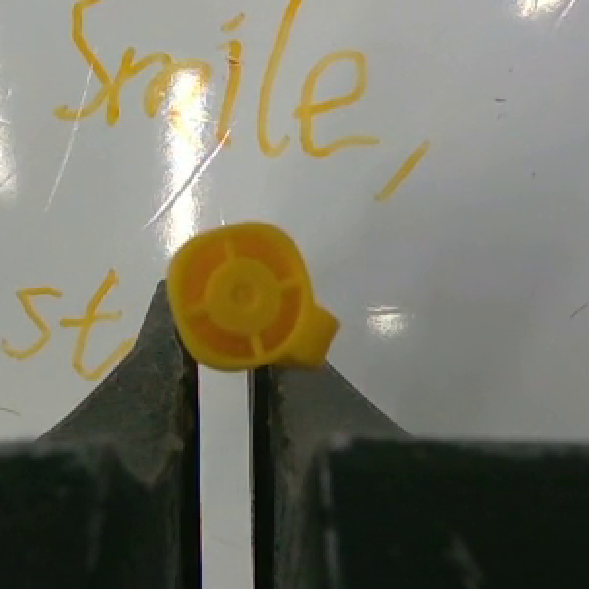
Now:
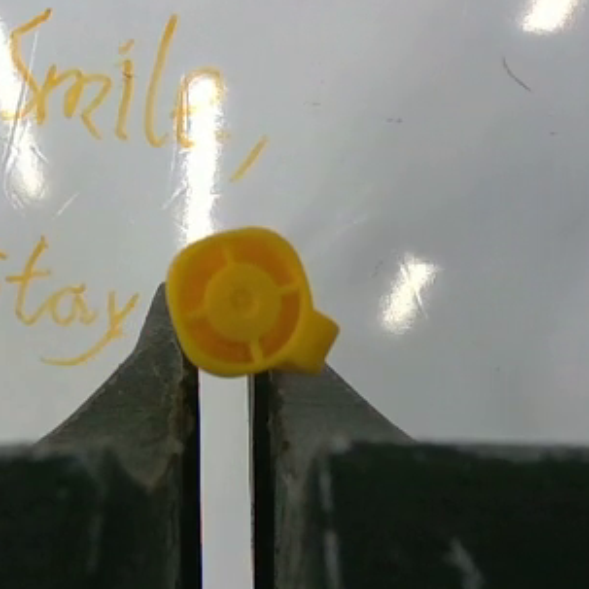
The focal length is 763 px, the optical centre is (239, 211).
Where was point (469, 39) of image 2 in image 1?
out of view
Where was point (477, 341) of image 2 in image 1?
out of view
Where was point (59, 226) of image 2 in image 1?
[134, 257]
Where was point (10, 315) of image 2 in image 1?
[66, 369]
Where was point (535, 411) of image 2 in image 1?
out of view
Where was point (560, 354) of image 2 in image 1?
out of view
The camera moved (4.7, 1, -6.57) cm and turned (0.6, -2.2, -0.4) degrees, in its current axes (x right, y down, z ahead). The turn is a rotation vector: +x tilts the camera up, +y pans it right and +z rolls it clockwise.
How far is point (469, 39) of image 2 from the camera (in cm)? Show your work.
Same point in image 1: out of view, so can't triangulate
Depth by eye ≈ 23.2 cm
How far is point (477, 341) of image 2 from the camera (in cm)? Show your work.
Same point in image 1: out of view, so can't triangulate
Depth by eye ≈ 24.6 cm
